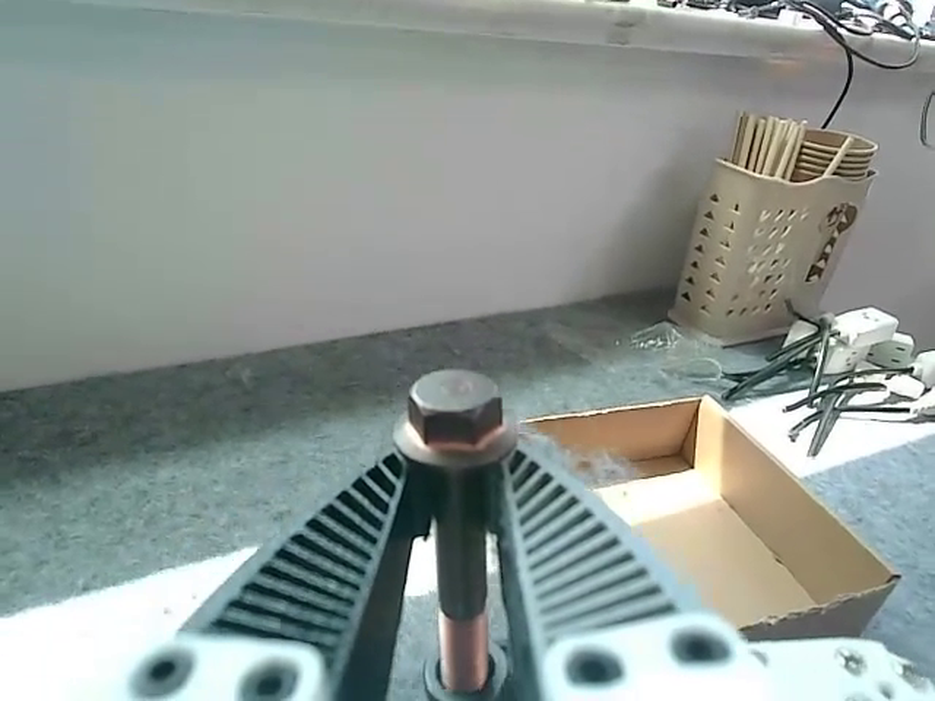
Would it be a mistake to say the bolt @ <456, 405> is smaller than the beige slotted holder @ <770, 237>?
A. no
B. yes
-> A
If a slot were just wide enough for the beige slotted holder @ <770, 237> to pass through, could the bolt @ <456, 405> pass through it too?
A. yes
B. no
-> A
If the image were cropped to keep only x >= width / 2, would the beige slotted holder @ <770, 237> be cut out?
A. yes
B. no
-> B
